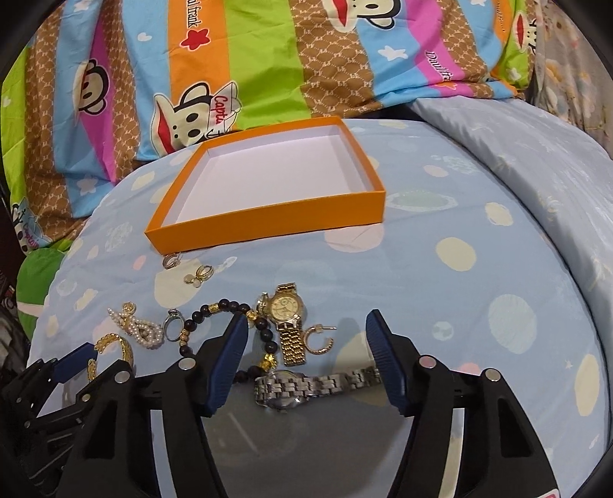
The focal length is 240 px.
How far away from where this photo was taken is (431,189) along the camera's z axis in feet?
0.691

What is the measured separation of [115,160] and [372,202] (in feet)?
2.030

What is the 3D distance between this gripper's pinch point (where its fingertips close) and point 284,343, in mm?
21

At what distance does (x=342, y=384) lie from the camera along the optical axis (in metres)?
0.113

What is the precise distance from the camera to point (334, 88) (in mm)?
370

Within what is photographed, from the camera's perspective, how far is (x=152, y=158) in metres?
0.415

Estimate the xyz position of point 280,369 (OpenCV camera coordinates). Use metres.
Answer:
(-0.016, 0.064, 0.125)

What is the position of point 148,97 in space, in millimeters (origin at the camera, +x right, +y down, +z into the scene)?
(-352, -353, 342)

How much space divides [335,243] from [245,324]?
99mm

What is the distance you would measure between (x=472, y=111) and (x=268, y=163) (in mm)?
385

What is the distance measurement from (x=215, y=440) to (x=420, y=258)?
0.181m

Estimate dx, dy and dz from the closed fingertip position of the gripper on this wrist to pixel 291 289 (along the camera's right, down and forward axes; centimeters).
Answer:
(-1.2, -1.6, 2.5)

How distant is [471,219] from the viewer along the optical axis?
7.01 inches

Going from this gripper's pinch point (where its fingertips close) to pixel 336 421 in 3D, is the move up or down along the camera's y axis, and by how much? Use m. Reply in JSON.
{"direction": "down", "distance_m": 0.049}

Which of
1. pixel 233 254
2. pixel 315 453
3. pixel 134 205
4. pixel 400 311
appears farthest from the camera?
pixel 134 205

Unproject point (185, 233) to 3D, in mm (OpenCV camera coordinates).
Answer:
(-104, -21, 181)

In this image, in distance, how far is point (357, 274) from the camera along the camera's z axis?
0.524 feet

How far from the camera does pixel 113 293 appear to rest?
0.177 metres

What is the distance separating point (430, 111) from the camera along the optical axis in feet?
1.043

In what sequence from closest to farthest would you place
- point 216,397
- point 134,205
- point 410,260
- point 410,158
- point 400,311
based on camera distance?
point 216,397, point 400,311, point 410,260, point 410,158, point 134,205

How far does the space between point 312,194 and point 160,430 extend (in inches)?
9.22

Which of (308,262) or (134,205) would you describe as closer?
(308,262)

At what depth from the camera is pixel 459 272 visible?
14.7 centimetres

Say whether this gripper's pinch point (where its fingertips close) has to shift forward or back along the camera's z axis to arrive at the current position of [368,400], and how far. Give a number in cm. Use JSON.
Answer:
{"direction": "back", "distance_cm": 2.3}

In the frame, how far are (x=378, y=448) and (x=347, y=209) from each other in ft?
0.521

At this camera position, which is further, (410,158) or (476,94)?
(476,94)

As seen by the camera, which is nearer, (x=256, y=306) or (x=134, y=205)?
(x=256, y=306)
